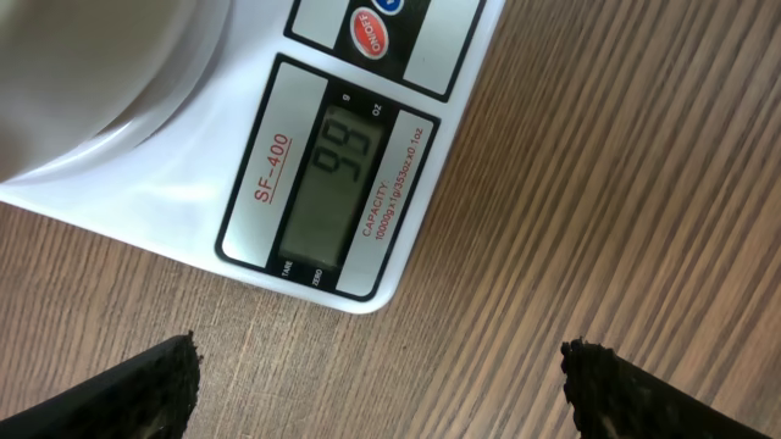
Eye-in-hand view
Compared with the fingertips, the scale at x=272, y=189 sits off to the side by 3.7 centimetres to the left.
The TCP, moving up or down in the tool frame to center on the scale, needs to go 2.5 centimetres up.
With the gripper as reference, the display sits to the left.
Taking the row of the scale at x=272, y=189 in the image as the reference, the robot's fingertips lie below it.
